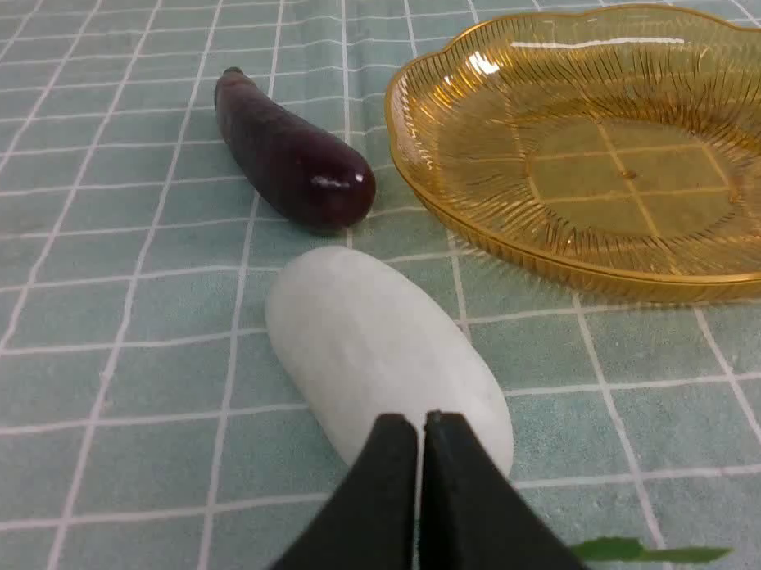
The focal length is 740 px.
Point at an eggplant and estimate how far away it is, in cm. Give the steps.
Pixel: (291, 153)
Endpoints: (259, 193), (309, 123)
Size in pixels = sqrt((309 - 259)^2 + (193 - 123)^2) = 86 px
Physical size: about 4.0 cm
Depth = focal length * physical size / size in pixels = 740 * 4.0 / 86 = 34.4 cm
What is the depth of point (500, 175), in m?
0.38
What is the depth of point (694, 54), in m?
0.42
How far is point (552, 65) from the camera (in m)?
0.43
